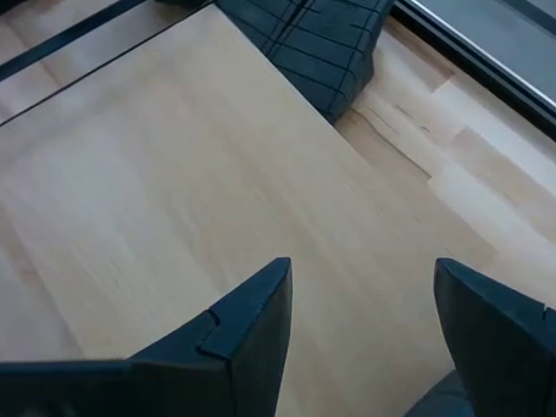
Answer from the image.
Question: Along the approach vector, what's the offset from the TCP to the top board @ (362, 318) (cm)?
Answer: 8 cm

